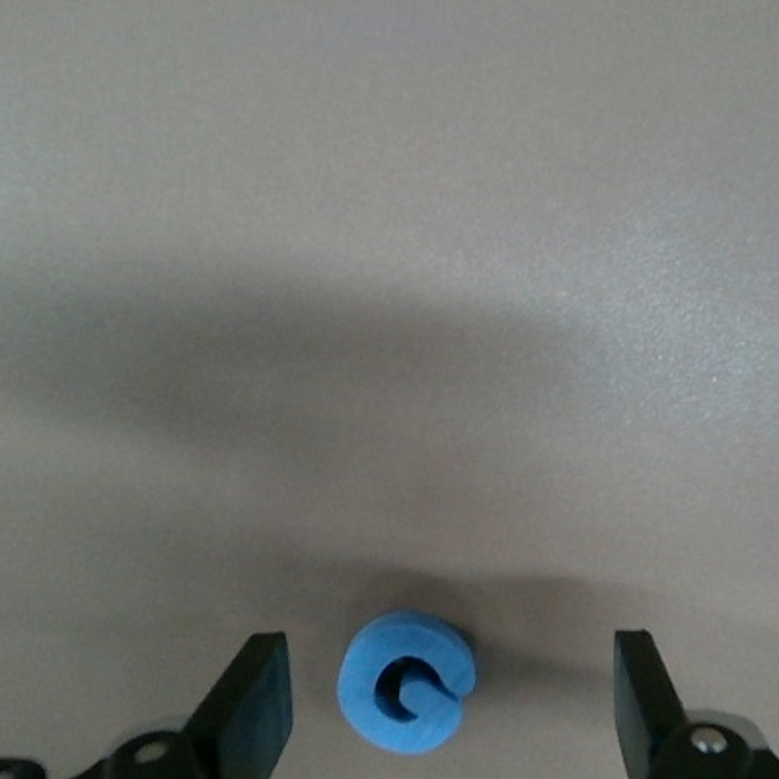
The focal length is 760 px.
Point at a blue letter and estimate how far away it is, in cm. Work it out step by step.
Position in the image: (404, 684)
Endpoints: (378, 747), (433, 615)
Size in pixels = √((433 − 378)² + (747 − 615)²) = 143 px
Actual size ≈ 3.3 cm
Distance = focal length × actual size / size in pixels = 760 × 3.3 / 143 = 17.5 cm
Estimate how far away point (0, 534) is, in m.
0.178
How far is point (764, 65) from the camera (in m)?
0.178
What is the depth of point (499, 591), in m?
0.183
